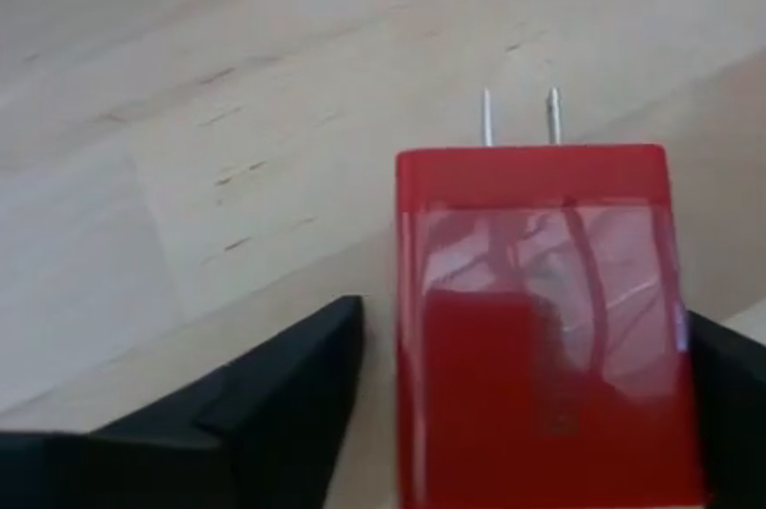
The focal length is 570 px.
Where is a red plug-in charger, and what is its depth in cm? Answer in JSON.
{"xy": [547, 325], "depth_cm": 8.0}
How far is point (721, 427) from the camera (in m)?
0.08
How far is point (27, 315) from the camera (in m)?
0.11
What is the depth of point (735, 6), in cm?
12.8
